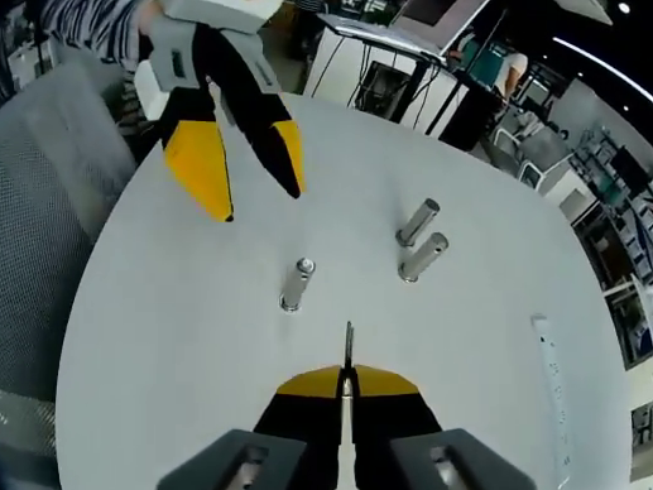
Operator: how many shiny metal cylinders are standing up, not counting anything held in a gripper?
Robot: Three standing cylinders
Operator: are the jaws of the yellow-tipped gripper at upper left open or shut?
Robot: Open
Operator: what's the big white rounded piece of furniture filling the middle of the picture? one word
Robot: Table
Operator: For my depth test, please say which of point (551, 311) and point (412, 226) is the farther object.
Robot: Comparing point (551, 311) with point (412, 226), the object at greater depth is point (551, 311).
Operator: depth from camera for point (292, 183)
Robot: From the lens, point (292, 183) is about 0.153 m away.
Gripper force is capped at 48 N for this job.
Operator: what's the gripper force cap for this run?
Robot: The gripper force cap is 48 N.
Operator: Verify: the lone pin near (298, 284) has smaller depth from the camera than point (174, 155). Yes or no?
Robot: No
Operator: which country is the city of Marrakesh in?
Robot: Marrakesh is in Morocco.
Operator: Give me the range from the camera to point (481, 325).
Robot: The z-distance from the camera to point (481, 325) is 0.276 m.
